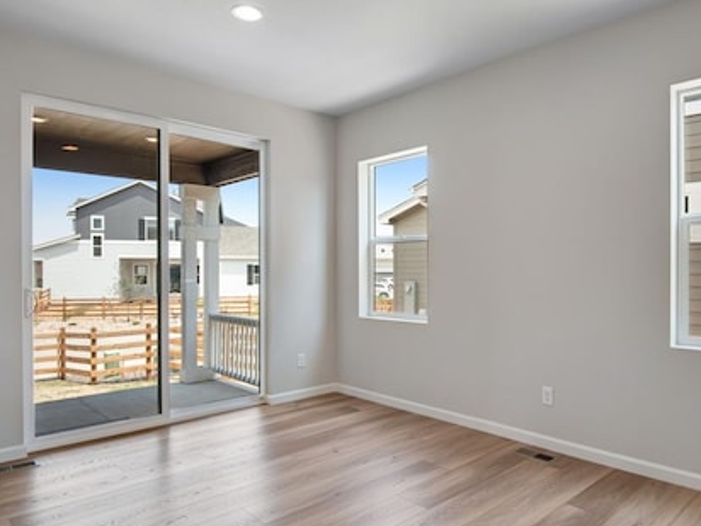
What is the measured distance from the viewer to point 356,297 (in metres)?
4.84

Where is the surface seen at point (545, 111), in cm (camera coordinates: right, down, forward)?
(132, -102, 326)

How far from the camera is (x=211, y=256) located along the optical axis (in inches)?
179

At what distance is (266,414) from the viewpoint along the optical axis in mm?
4326

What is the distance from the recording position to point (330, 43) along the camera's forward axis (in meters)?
3.42

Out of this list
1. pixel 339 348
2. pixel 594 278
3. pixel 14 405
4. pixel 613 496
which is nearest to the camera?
pixel 613 496

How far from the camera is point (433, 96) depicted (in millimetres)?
4081

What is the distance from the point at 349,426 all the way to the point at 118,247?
218 cm

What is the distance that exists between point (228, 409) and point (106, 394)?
931mm

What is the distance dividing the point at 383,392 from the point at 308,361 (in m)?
0.80

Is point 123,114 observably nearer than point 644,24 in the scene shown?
No

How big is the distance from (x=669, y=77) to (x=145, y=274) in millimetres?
3829

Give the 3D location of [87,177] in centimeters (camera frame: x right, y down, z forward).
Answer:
(-184, -60, 391)

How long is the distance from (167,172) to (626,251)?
3403 mm

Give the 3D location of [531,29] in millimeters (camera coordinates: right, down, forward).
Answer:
(1144, -1463, 3062)

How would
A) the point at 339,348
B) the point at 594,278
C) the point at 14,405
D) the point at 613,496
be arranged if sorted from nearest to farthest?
the point at 613,496 → the point at 594,278 → the point at 14,405 → the point at 339,348

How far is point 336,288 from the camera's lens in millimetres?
5076

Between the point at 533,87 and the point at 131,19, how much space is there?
2547 mm

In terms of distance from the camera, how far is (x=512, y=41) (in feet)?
10.6

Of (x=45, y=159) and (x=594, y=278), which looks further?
(x=45, y=159)

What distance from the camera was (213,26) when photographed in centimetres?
327

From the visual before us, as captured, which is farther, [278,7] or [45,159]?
[45,159]

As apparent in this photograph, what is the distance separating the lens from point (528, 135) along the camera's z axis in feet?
11.0
